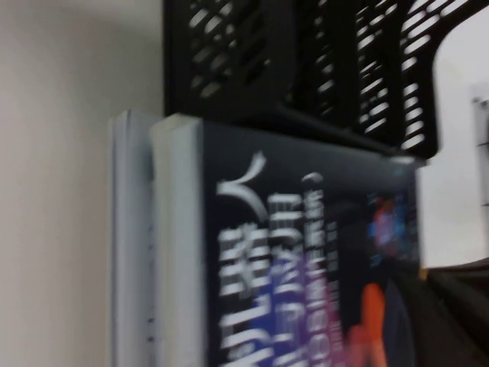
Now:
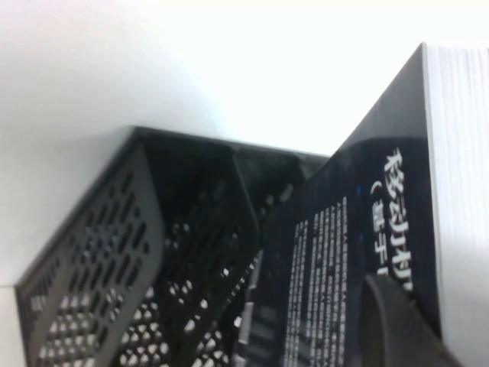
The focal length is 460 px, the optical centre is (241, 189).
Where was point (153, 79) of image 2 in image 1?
out of view
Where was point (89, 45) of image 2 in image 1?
out of view
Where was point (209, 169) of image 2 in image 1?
out of view
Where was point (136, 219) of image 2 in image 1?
out of view
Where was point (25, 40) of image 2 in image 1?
out of view
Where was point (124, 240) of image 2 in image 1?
out of view
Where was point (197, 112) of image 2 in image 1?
out of view
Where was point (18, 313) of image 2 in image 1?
out of view
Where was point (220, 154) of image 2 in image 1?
out of view
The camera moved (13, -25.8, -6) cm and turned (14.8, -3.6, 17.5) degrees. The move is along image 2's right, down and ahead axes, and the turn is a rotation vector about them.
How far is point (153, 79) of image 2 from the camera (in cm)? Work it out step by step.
Match in image 1: out of view, so can't triangulate
Estimated depth ~ 28.9 cm
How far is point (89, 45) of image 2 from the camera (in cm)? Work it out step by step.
Match in image 1: out of view, so can't triangulate
Estimated depth ~ 25.2 cm
